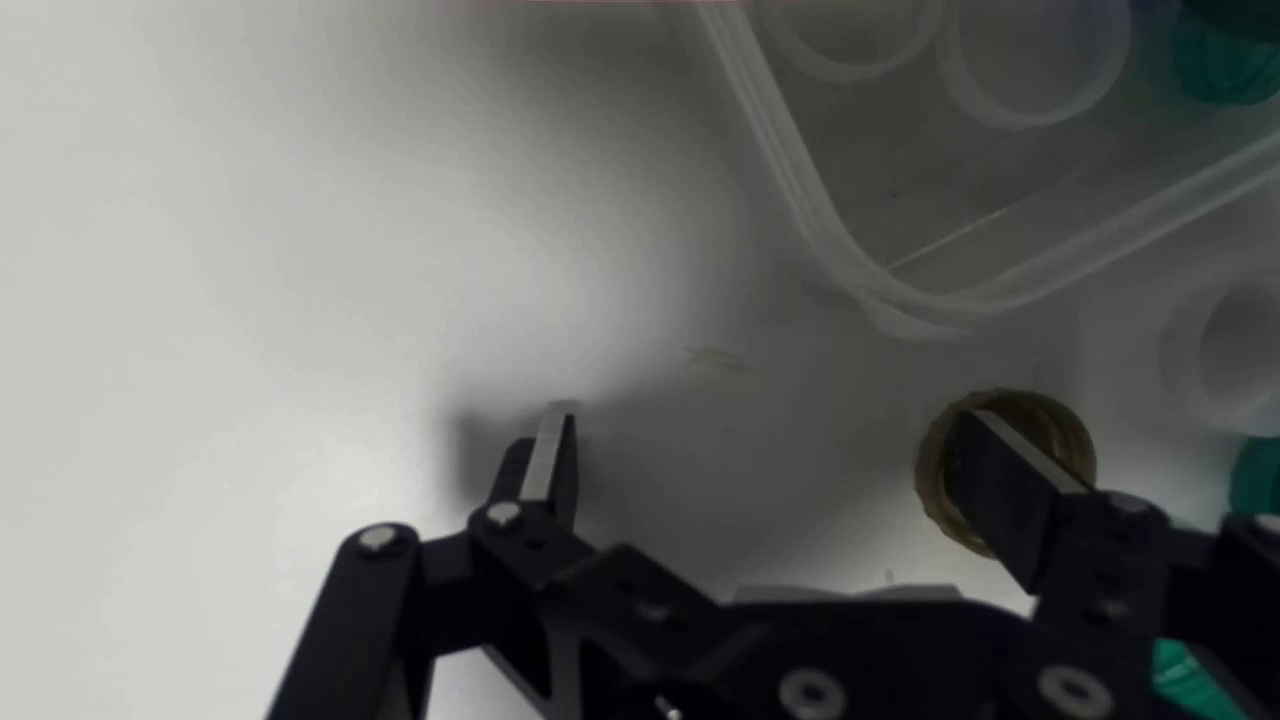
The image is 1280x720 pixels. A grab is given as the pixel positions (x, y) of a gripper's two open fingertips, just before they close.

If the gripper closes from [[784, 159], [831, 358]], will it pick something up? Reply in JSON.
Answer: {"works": true}

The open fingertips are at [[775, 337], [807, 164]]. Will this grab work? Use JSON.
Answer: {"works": true}

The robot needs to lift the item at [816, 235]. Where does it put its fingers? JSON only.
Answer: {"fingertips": [[747, 302], [886, 212]]}

